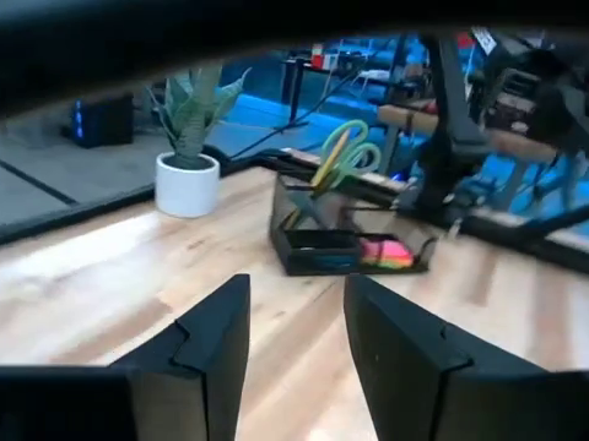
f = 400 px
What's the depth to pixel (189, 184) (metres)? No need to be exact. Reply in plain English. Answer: The camera's distance to pixel (189, 184) comes out to 0.56 metres.
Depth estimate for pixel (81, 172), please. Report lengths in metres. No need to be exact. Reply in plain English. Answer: The camera sees pixel (81, 172) at a depth of 2.67 metres.
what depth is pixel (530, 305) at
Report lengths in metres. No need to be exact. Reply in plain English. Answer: Pixel (530, 305) lies at roughly 0.54 metres from the camera.
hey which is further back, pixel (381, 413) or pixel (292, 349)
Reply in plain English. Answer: Of pixel (381, 413) and pixel (292, 349), the one farther from the camera is pixel (292, 349).
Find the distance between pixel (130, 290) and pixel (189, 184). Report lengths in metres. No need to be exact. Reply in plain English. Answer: The vector from pixel (130, 290) to pixel (189, 184) has a length of 0.20 metres.
